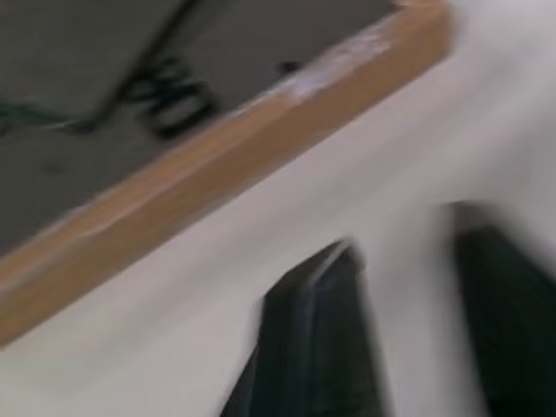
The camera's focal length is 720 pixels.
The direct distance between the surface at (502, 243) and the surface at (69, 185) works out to five inches.
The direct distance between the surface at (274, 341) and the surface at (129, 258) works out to five inches.
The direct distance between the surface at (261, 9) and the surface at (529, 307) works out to six inches.
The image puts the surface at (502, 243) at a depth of three inches.
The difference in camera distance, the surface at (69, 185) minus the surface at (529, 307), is five inches.
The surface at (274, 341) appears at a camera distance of three inches.
